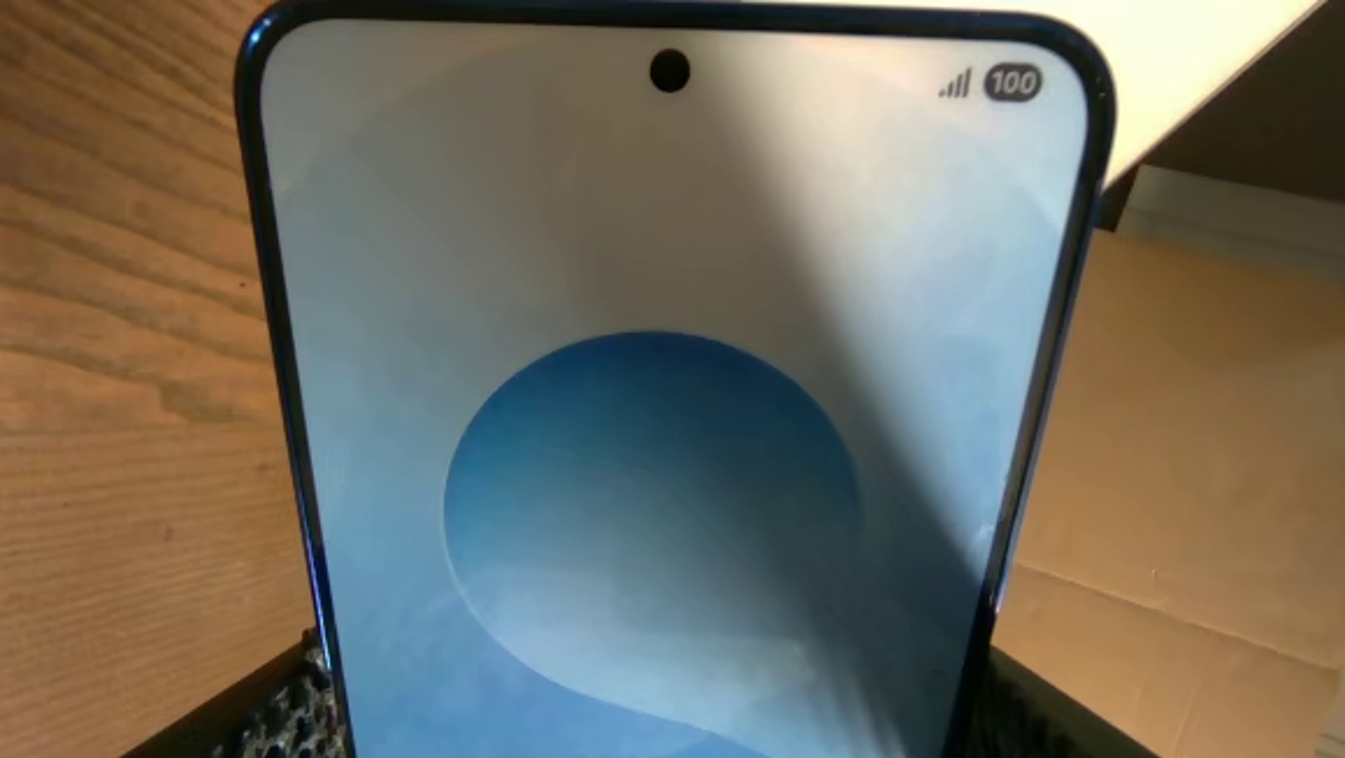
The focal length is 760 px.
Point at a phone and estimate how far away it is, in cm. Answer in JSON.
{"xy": [670, 233], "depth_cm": 7.0}
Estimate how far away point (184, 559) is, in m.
0.241
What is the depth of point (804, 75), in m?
0.064
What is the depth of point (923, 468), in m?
0.076
